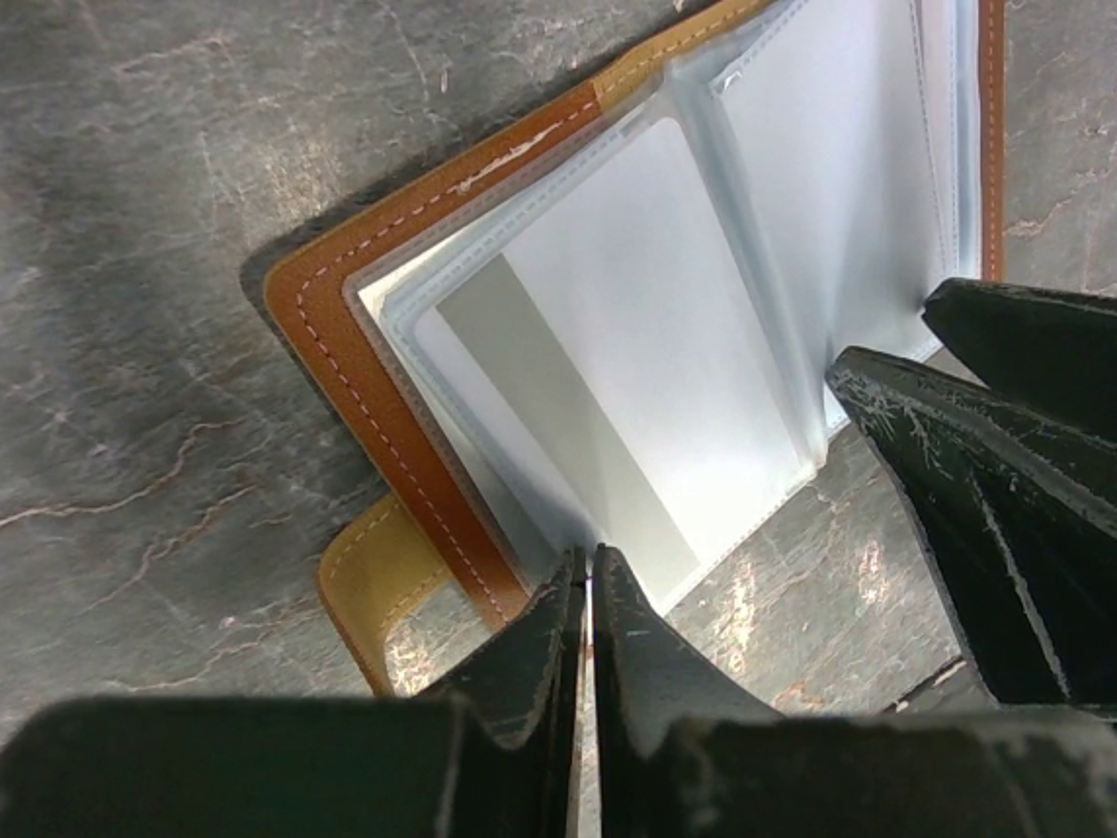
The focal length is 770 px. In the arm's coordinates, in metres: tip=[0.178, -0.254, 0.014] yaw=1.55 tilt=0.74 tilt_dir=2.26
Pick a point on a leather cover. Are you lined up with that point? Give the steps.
Leather cover: at (344, 356)
Where the gripper would land if it went straight down: (564, 555)
Error right in the image: about -0.041 m
Error up in the image: about 0.049 m
Image right, in the arm's axes = (cos(yaw), sin(yaw)) = (cos(1.55), sin(1.55)) = (0.021, 1.000)
Image up, in the arm's axes = (-sin(yaw), cos(yaw)) = (-1.000, 0.021)
Move = error right * image right + error up * image up = -0.041 * (0.021, 1.000) + 0.049 * (-1.000, 0.021) = (-0.050, -0.040) m
Target = tip + move = (0.178, -0.254) + (-0.050, -0.040) = (0.128, -0.294) m
Distance to move = sqrt((-0.050)^2 + (-0.040)^2) = 0.064 m
Lined up (within 0.02 m)? 0.064 >= 0.02, so no
